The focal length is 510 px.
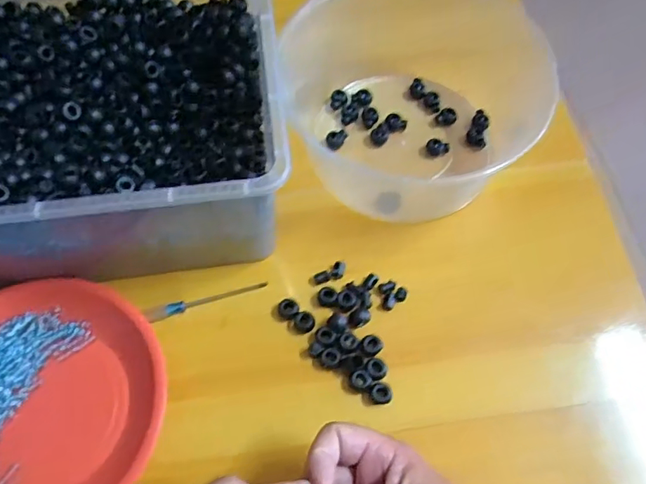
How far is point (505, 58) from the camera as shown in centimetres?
47.8

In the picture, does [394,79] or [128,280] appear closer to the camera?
[128,280]

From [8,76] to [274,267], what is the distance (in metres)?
0.293

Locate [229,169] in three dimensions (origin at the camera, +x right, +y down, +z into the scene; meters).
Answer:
(-0.081, -0.063, 0.451)

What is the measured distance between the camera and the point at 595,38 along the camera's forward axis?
1.612 m

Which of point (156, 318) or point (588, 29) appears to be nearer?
point (156, 318)

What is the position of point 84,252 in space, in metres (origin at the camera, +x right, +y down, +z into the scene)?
(-0.197, 0.010, 0.432)

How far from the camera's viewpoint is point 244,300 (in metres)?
0.432

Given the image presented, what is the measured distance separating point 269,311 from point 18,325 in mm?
196

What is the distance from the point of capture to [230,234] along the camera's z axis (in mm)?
441

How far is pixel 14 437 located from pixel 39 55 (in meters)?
0.330

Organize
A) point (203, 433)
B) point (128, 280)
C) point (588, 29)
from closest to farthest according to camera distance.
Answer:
point (203, 433) < point (128, 280) < point (588, 29)

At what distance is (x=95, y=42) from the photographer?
0.481m

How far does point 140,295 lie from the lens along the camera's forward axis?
1.400ft

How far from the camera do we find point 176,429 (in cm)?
38.9

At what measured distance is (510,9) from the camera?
0.453 meters

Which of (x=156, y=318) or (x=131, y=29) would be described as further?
(x=131, y=29)

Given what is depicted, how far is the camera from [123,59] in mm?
483

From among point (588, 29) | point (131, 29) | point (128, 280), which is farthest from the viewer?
point (588, 29)

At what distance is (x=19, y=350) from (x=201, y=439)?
160 millimetres

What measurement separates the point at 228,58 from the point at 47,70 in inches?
6.40

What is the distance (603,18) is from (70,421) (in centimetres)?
176.6

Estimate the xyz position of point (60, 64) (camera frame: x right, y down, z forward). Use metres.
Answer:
(-0.238, -0.160, 0.484)
